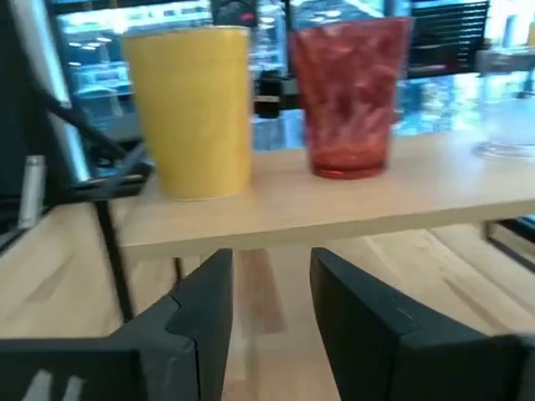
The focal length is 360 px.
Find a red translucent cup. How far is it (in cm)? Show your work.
Location: (348, 55)
Endpoints: (348, 23), (364, 177)
Span in pixels = √((364 − 348)² + (177 − 23)²) = 155 px
Real span ≈ 11.4 cm
Distance from the camera = focal length × real span ÷ span in pixels = 360 × 11.4 ÷ 155 = 26.5 cm
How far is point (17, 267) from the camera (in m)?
0.521
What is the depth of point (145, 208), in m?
0.272
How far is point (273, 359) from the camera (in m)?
0.316
